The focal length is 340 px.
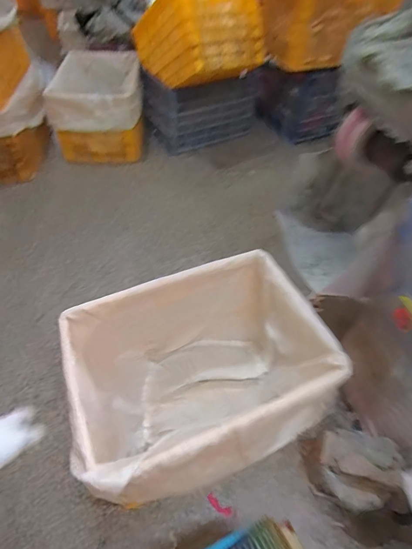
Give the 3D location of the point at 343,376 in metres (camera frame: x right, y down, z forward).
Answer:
(0.340, 0.251, 0.841)

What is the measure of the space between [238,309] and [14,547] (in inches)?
37.07

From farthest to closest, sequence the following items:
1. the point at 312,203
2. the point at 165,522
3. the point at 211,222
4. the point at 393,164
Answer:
1. the point at 211,222
2. the point at 312,203
3. the point at 165,522
4. the point at 393,164

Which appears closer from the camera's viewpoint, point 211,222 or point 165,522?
point 165,522

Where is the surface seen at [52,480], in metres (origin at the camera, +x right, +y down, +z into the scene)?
(-0.466, 0.625, 1.030)

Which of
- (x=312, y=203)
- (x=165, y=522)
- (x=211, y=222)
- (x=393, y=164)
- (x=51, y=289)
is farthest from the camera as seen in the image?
(x=211, y=222)

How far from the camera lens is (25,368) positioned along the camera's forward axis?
4.142 feet

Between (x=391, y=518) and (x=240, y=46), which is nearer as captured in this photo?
(x=391, y=518)

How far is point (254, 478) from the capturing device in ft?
3.46

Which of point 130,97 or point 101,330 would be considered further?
point 130,97

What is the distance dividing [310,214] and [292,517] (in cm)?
97.1

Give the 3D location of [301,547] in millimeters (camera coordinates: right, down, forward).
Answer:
(166, 476, 591)

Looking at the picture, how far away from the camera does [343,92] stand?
2.932 feet

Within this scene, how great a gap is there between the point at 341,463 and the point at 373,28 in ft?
3.57

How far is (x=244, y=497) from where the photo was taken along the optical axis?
101.8cm

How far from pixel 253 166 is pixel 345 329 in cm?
119.3

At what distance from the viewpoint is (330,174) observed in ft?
3.82

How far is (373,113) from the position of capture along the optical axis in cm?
80.3

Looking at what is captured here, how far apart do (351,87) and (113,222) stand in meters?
1.18

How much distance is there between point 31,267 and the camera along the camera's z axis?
58.69 inches

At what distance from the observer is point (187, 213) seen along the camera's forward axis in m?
1.76

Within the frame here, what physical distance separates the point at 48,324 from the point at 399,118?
4.336 feet

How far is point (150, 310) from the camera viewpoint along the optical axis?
1.09 meters
